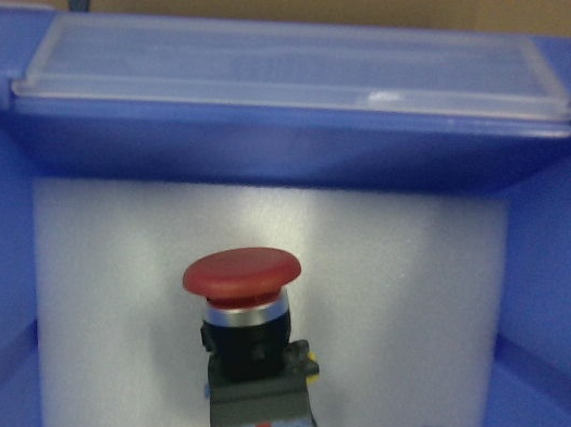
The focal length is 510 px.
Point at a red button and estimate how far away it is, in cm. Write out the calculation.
Location: (240, 277)
Opposite edges: (183, 281), (298, 274)
Apparent span = √((298 − 183)² + (281 − 274)²) = 115 px
Real span ≈ 3.9 cm
Depth = focal length × real span ÷ apparent span = 510 × 3.9 ÷ 115 = 17.3 cm
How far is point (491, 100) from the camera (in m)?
0.149
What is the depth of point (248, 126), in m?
0.146
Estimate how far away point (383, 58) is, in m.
0.156
